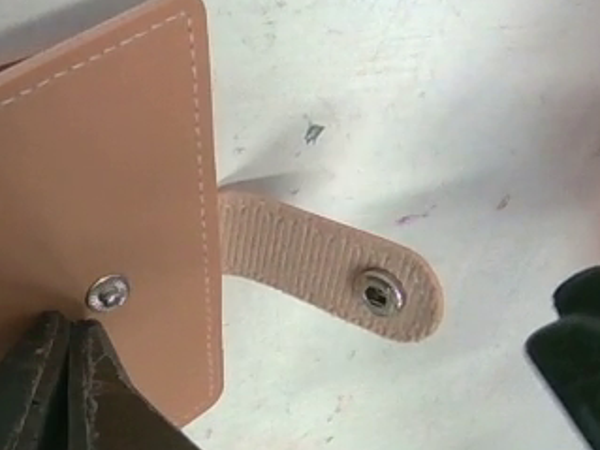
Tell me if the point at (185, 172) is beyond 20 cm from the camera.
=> Nope.
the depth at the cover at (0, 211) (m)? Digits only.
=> 0.118
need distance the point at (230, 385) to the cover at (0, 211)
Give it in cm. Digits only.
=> 10.8
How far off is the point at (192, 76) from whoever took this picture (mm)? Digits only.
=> 136
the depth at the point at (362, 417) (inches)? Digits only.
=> 10.8
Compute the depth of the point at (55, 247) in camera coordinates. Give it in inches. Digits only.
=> 5.1
